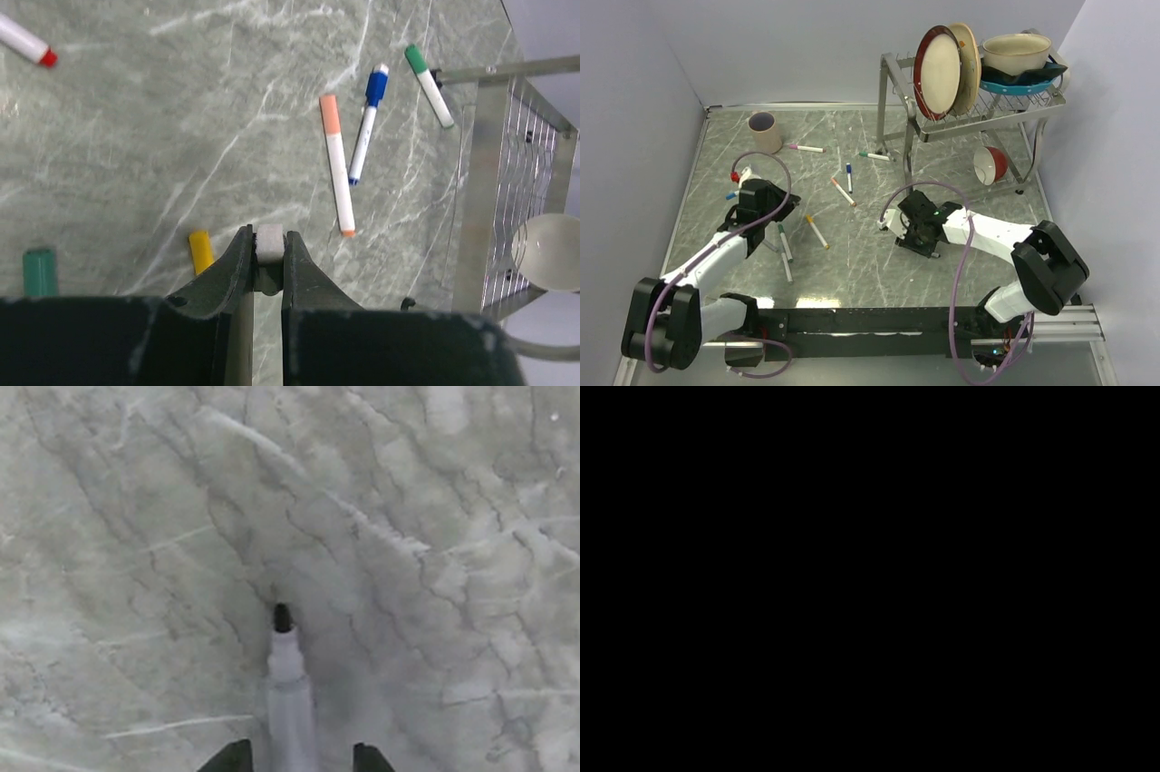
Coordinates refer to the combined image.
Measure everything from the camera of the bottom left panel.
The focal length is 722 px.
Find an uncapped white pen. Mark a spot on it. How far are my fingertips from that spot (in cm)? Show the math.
Where the fingertips would meet: at (298, 760), depth: about 14.9 cm
Uncapped white pen: at (290, 731), depth: about 15.2 cm
Ahead = object depth - fingertip depth = 15.2 - 14.9 = 0.3 cm
Right of the fingertips: about -0.2 cm
Down from the fingertips: about -0.6 cm
Distance = sqrt(ahead^2 + right^2 + down^2) = sqrt(0.3^2 + (-0.2)^2 + (-0.6)^2) = 0.7 cm
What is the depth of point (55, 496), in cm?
12.1
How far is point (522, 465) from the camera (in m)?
0.126
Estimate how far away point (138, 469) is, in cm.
11.9
